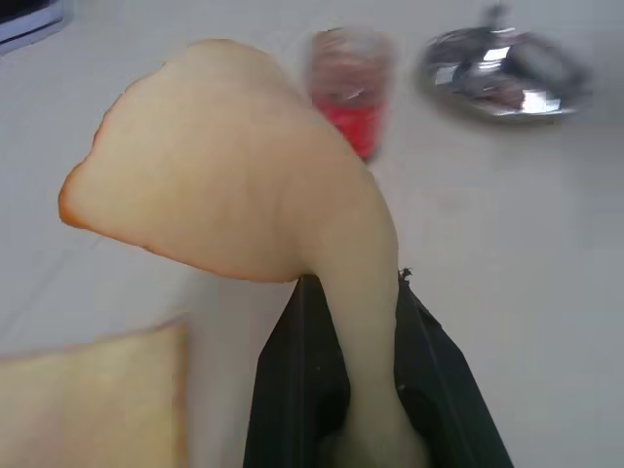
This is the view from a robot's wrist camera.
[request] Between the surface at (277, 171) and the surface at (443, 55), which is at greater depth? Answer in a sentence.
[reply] The surface at (443, 55) lies farther out.
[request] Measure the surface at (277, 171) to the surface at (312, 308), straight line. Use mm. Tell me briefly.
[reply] Looks like 33 mm.
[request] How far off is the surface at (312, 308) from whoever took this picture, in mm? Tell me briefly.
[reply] Somewhere near 68 mm.
